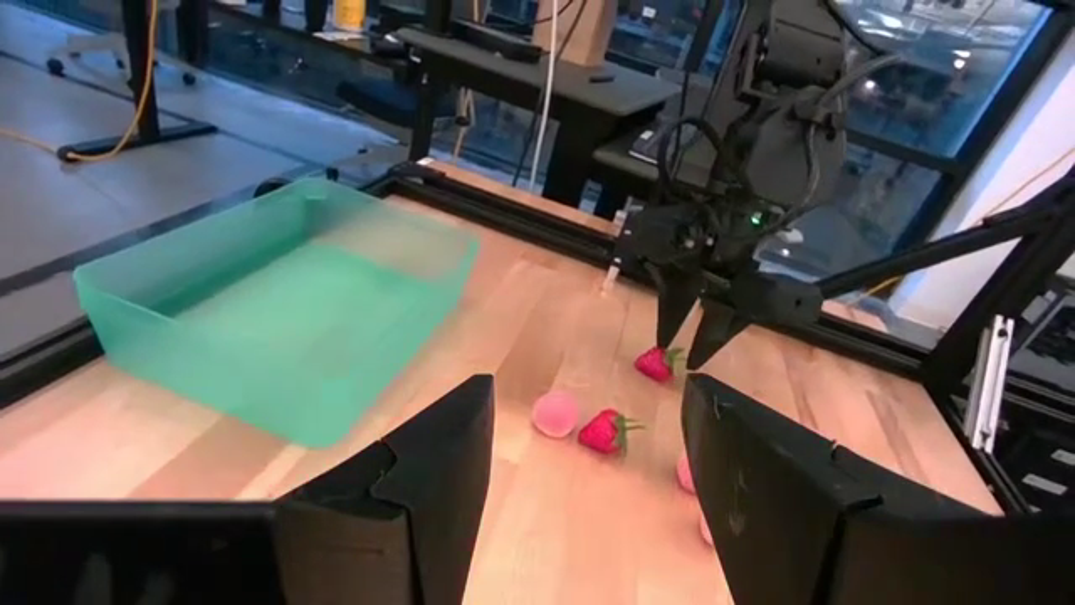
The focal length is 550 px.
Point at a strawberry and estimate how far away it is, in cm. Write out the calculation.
Pixel: (602, 436)
Edge pixels: (599, 451), (620, 413)
Size in pixels = √((620 − 599)² + (451 − 413)²) = 43 px
Physical size ≈ 3.2 cm
Distance from the camera = focal length × physical size / size in pixels = 550 × 3.2 / 43 = 40.9 cm
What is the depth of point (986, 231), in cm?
55.9
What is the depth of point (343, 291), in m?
0.49
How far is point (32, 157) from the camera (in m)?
2.25
